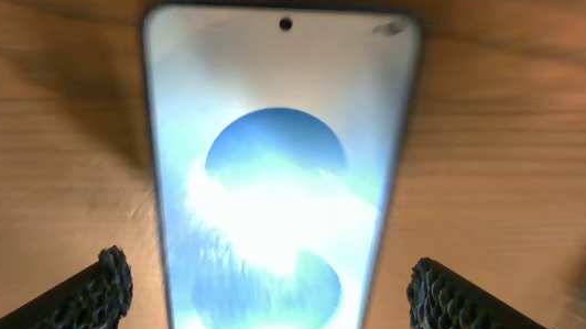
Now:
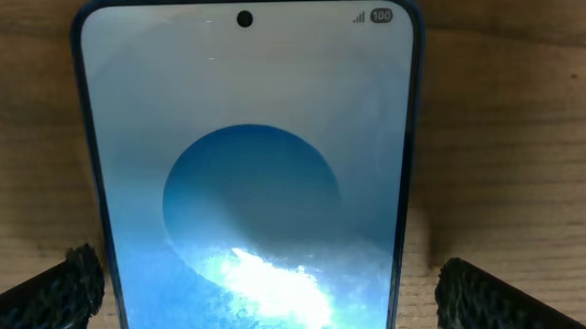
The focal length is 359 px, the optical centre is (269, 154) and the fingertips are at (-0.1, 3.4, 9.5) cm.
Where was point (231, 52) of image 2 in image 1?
[272, 50]
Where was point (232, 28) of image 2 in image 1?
[275, 31]
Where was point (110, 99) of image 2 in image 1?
[167, 82]
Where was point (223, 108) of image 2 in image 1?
[261, 93]
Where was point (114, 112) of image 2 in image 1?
[169, 93]
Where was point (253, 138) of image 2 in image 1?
[280, 119]
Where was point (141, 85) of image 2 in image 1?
[193, 72]
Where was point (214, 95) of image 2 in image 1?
[252, 83]
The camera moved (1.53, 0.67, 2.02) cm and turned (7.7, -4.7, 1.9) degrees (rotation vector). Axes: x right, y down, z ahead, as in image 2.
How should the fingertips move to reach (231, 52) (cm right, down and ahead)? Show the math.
In image 1: (272, 50)
Lens distortion: small
With the camera's turn undone = (272, 50) rotated by (-7.7, 4.7, -1.9) degrees = (298, 100)
Disparity in x = 298 - 231 = 67 px
Pixels from centre = 298 - 269 = 29 px
Depth = (focal length × move right - pixels from centre × move ahead) / disparity = (359 × 1.53 - 29 × 2.02) / 67 = (549.27 - 58.58) / 67 = 490.69 / 67 = 7.3 cm
Right of the camera = (x - centre x) × depth / focal length = (231 - 269) × 7.3 / 359 = -0.8 cm
Down from the camera = (y - centre y) × depth / focal length = (52 - 154) × 7.3 / 359 = -2.1 cm
Offset = (right, down, depth) - fingertips = (-0.8, -2.1, 7.3) - (-0.1, 3.4, 9.5) = (-0.7, -5.5, -2.2) cm
Between the fingers? no
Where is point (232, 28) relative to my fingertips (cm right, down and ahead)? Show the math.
In image 1: (275, 31)
Lens distortion: small
With the camera's turn undone = (275, 31) rotated by (-7.7, 4.7, -1.9) degrees = (301, 82)
Disparity in x = 301 - 232 = 69 px
Pixels from centre = 301 - 269 = 32 px
Depth = (focal length × move right - pixels from centre × move ahead) / disparity = (359 × 1.53 - 32 × 2.02) / 69 = (549.27 - 64.64) / 69 = 484.63 / 69 = 7.0 cm
Right of the camera = (x - centre x) × depth / focal length = (232 - 269) × 7.0 / 359 = -0.7 cm
Down from the camera = (y - centre y) × depth / focal length = (28 - 154) × 7.0 / 359 = -2.5 cm
Offset = (right, down, depth) - fingertips = (-0.7, -2.5, 7.0) - (-0.1, 3.4, 9.5) = (-0.6, -5.9, -2.5) cm
Between the fingers? no
